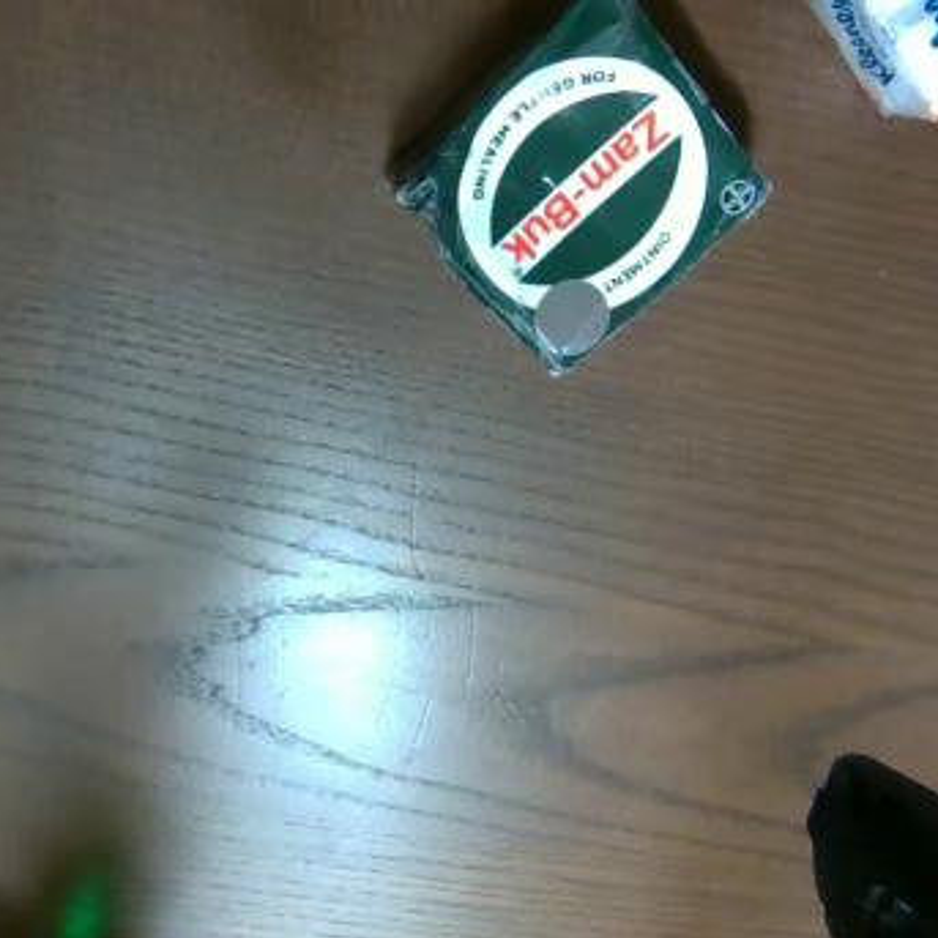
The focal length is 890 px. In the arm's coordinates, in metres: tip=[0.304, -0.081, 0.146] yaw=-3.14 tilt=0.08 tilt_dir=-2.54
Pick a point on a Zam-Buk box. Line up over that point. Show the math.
Zam-Buk box: at (586, 181)
Going straight down, the gripper lands at: (340, 382)
Error right in the image ≈ 0.054 m
Error up in the image ≈ 0.054 m
Image right, in the arm's axes = (cos(yaw), sin(yaw)) = (cos(-3.14), sin(-3.14)) = (-1.000, -0.002)
Image up, in the arm's axes = (-sin(yaw), cos(yaw)) = (0.002, -1.000)
Move = error right * image right + error up * image up = 0.054 * (-1.000, -0.002) + 0.054 * (0.002, -1.000) = (-0.054, -0.054) m
Target = tip + move = (0.304, -0.081) + (-0.054, -0.054) = (0.250, -0.135) m
Distance to move = sqrt((-0.054)^2 + (-0.054)^2) = 0.076 m
Already lined up (within 0.02 m)? 0.076 >= 0.02, so no
